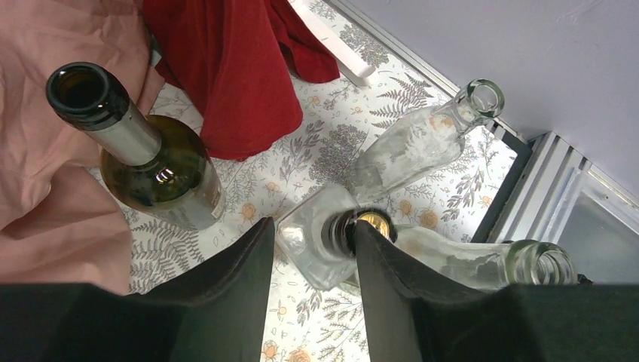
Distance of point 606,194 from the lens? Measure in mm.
540 mm.
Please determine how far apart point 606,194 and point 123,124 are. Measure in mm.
695 mm.
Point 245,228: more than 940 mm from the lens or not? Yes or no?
No.
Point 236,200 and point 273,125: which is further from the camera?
Point 236,200.
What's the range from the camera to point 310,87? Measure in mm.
483 mm.
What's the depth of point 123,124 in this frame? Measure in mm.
154 mm.
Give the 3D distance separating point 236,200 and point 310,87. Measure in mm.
200 mm.
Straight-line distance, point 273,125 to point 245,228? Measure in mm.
195 mm.
